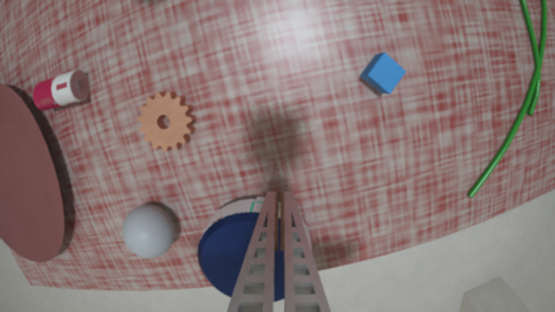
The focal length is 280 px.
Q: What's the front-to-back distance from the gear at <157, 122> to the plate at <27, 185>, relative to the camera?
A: The plate at <27, 185> is farther by 2.8 centimetres.
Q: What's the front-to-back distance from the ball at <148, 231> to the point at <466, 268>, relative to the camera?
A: The point at <466, 268> is farther by 84.7 centimetres.
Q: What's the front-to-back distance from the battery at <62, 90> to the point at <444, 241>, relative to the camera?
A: The point at <444, 241> is farther by 82.0 centimetres.
